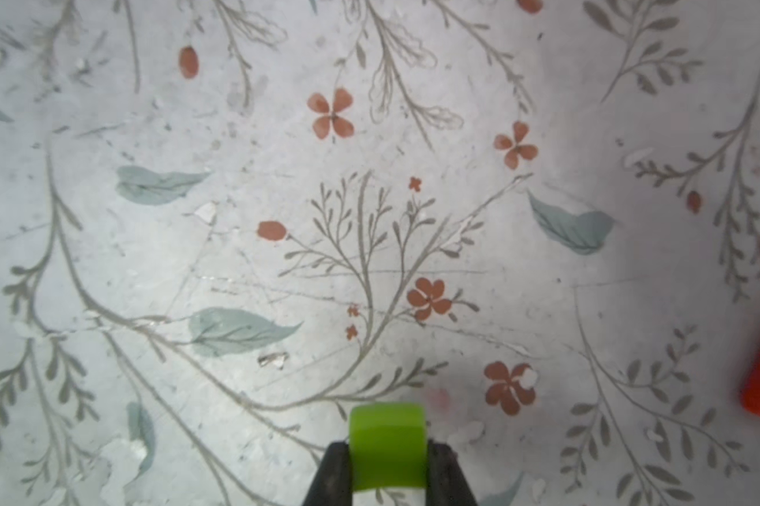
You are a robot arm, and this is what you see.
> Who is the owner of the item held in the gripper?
The photo does not indicate who owns it.
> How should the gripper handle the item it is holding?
Grip it gently but securely.
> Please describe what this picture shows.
A gripper with dark fingers holds a bright green, block-like object above a worn, pale surface patterned with leaves, stems and reddish flowers, while part of a red object is visible at the right edge.
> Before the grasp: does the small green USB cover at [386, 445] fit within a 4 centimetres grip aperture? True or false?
true
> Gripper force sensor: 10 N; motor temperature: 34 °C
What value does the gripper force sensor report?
The gripper force sensor reports 10 N.
